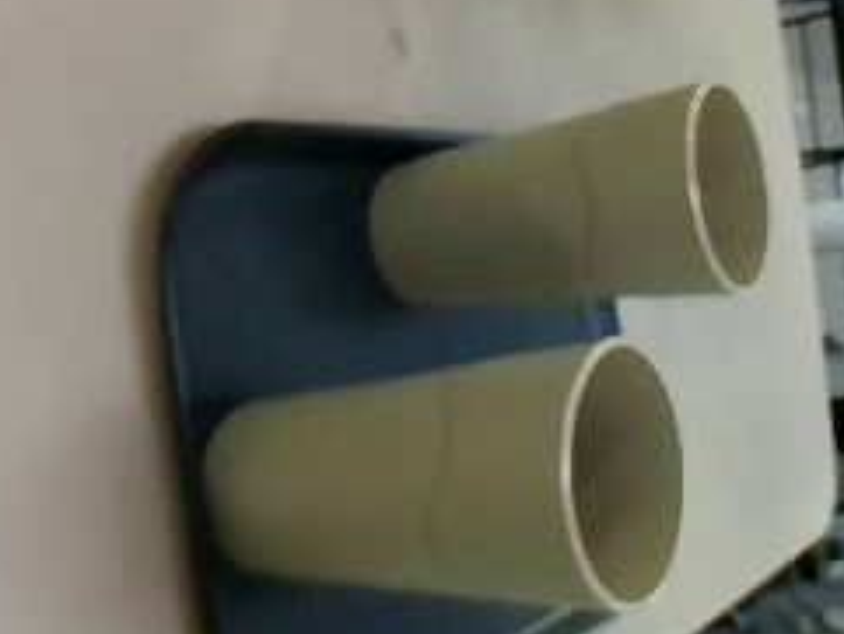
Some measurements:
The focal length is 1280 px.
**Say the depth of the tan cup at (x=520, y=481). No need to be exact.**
36cm.

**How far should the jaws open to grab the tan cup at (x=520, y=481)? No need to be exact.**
7cm.

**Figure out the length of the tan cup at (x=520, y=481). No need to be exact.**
16cm.

